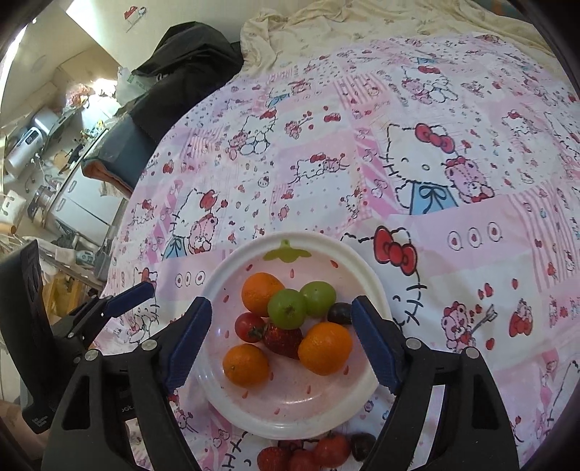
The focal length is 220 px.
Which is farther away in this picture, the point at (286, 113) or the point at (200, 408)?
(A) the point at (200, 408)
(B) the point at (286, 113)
(B)
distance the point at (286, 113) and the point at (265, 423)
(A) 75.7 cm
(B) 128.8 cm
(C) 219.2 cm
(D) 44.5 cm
(D)
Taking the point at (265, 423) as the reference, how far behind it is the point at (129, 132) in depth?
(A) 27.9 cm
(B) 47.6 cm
(A)
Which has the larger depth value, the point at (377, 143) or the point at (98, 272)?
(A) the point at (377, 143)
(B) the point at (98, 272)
(B)
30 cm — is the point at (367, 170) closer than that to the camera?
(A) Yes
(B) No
(A)
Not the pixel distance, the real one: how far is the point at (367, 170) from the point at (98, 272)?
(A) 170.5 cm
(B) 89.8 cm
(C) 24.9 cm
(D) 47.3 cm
(A)
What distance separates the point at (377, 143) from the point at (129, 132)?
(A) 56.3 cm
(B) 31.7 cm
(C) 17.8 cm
(A)
